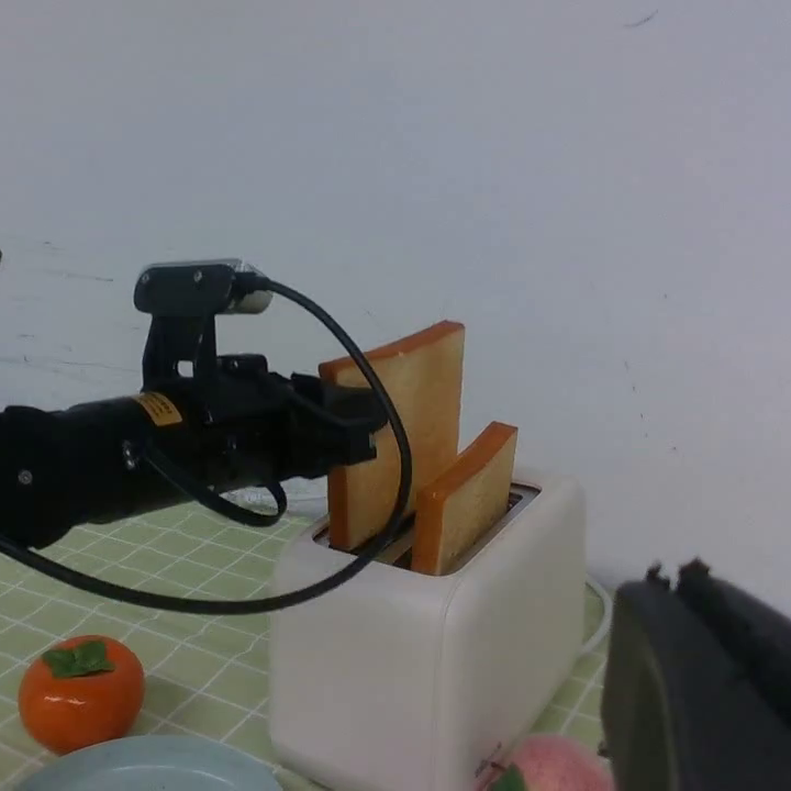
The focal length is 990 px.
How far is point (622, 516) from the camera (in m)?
0.84
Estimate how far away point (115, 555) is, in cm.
94.3
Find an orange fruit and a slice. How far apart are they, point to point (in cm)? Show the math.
Orange fruit: at (84, 682), depth ≈ 64.8 cm
Slice: at (460, 509), depth ≈ 55.1 cm
Gap across the image ≈ 25.8 cm
Depth gap = 64.8 - 55.1 = 9.7 cm
Straight-line distance = √(gap across the image² + depth gap²) = √(25.8² + 9.7²) = 27.6 cm
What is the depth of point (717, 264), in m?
0.74
